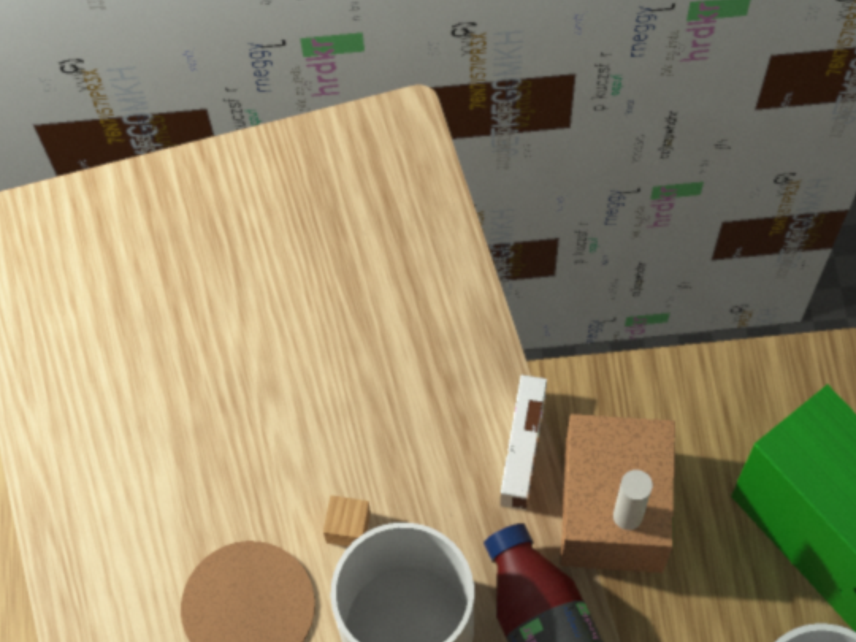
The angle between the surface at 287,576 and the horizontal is 0°.
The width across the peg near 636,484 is 0.02 m.
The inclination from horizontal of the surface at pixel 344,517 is 0°.
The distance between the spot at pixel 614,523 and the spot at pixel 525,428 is 0.10 m.
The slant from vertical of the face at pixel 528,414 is 90°.
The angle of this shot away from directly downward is 24°.
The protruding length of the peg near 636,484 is 0.06 m.
